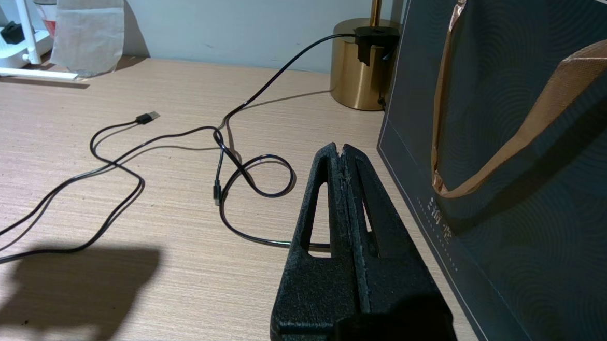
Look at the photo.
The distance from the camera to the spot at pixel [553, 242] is 19.8 centimetres.
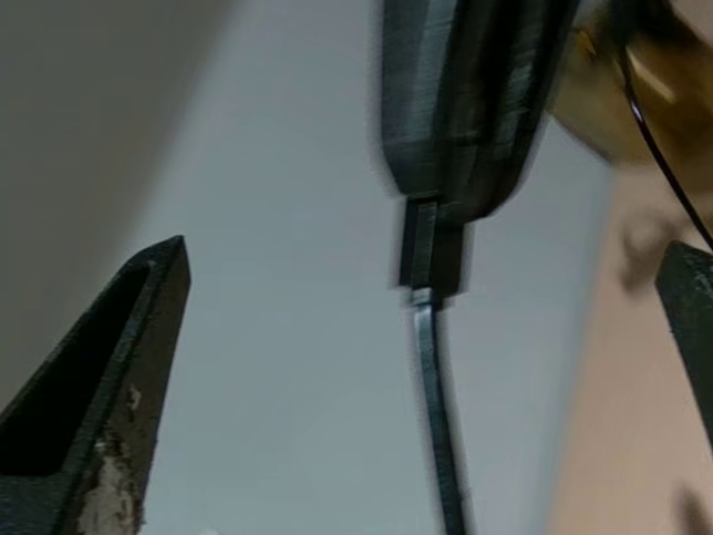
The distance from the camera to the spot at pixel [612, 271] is 63.5 centimetres.
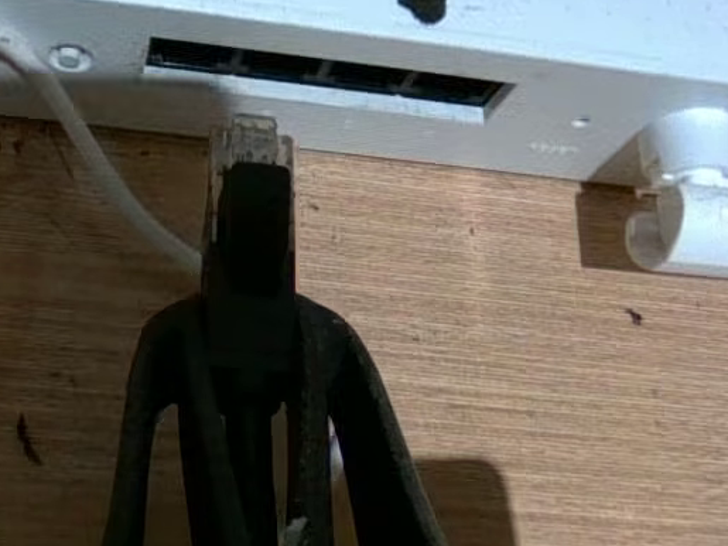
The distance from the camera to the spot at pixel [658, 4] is 14.5 centimetres.
